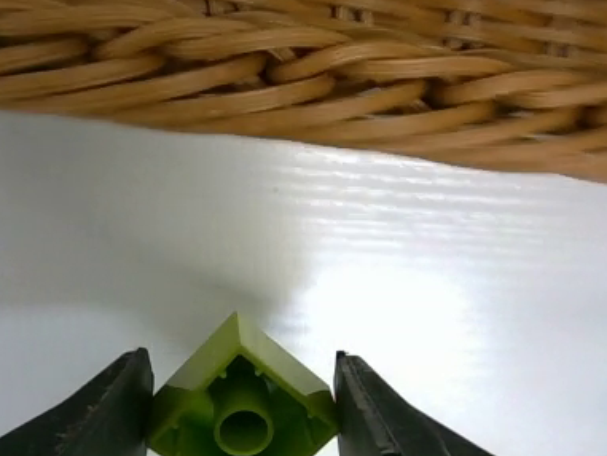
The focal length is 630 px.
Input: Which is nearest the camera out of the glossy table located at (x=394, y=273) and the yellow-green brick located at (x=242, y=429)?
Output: the yellow-green brick
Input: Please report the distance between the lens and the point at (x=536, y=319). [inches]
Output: 7.3 inches
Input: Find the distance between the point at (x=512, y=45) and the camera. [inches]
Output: 6.0 inches
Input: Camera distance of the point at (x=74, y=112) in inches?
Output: 3.6 inches
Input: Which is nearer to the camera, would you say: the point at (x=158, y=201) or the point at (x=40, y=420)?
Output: the point at (x=40, y=420)
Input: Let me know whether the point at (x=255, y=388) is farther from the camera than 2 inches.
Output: yes
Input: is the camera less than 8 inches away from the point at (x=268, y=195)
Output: yes
